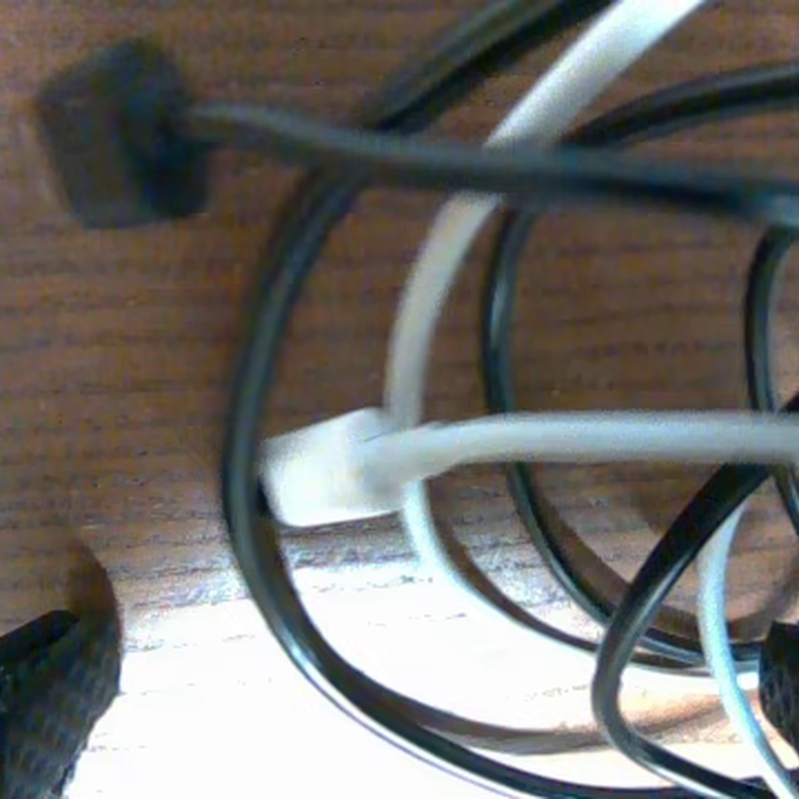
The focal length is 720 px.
To point straight at the small white plug near x=318, y=489, the robot's hand shifts in its camera picture up.
The black plug near x=107, y=109 is located 7.7 cm from the end effector's fingertips.
Moving straight along its axis, the tool tip reaches the level of the small white plug near x=318, y=489 after 0.9 cm.
